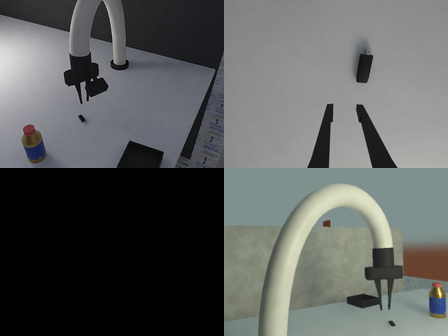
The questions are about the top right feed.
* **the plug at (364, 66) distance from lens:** 15 cm
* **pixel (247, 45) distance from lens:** 14 cm
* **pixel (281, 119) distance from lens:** 19 cm
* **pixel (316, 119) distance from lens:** 19 cm
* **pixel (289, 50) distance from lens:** 15 cm
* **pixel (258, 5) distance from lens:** 13 cm
